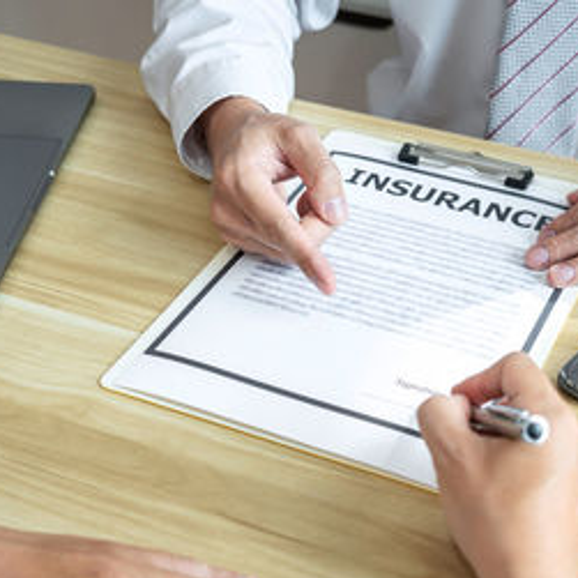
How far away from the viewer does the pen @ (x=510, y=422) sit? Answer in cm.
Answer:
72.0 cm
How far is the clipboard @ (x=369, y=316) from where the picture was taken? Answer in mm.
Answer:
852 mm
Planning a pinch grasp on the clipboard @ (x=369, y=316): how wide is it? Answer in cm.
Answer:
21.2 cm
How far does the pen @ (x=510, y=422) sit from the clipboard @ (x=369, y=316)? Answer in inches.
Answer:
6.5 in
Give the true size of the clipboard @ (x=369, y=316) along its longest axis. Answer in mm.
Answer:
326 mm
